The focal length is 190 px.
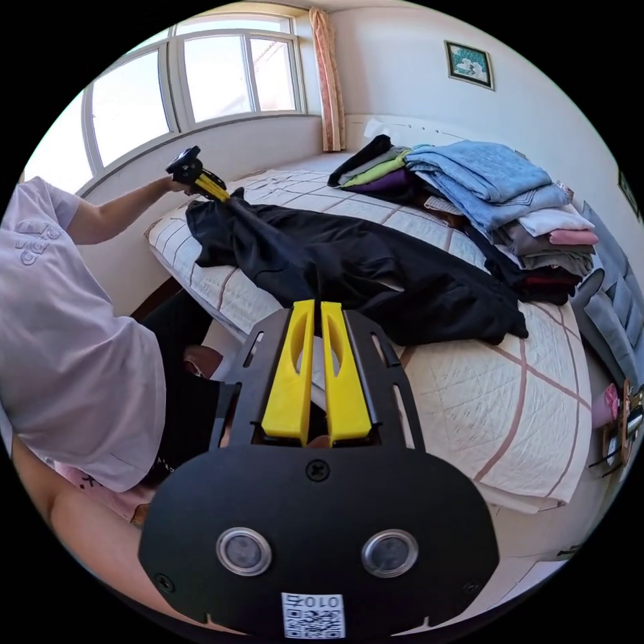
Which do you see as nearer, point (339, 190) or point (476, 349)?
point (476, 349)

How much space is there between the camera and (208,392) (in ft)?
1.157

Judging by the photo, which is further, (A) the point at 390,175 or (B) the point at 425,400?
(A) the point at 390,175

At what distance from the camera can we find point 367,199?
586mm

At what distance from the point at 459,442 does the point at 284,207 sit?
0.702 metres

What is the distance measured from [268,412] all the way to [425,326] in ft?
0.752

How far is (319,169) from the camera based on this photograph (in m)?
1.037

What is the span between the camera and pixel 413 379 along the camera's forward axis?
0.212 meters

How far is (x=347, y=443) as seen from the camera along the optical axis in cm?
5.8

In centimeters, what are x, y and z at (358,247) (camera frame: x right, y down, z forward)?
(7.4, -15.4, 37.0)

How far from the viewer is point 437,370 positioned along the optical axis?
0.690ft

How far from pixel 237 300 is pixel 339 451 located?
1.170 ft

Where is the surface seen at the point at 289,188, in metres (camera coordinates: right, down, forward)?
(-0.151, -0.616, 0.744)

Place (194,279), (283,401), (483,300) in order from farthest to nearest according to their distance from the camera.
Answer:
(194,279)
(483,300)
(283,401)

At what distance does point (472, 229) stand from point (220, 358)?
3.181 ft

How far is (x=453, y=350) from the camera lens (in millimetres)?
220

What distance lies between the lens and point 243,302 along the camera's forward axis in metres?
0.343

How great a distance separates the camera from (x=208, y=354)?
0.605 metres

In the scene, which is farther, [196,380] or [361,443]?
[196,380]

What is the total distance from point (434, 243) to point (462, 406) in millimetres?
380

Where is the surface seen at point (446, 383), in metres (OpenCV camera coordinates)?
(0.155, 0.075, 0.199)

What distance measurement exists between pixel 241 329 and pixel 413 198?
0.637 m

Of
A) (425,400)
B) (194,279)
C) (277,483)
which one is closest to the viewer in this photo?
(277,483)
